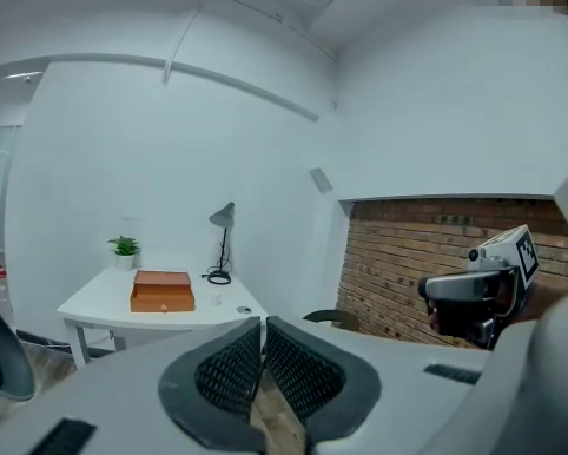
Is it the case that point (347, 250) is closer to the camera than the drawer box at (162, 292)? no
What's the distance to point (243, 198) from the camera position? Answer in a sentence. From where the picture was taken, point (243, 198) is about 1217 millimetres away.
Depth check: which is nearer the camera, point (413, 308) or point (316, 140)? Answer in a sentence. Weighing point (413, 308) against point (316, 140) for camera distance, the nearer is point (413, 308).
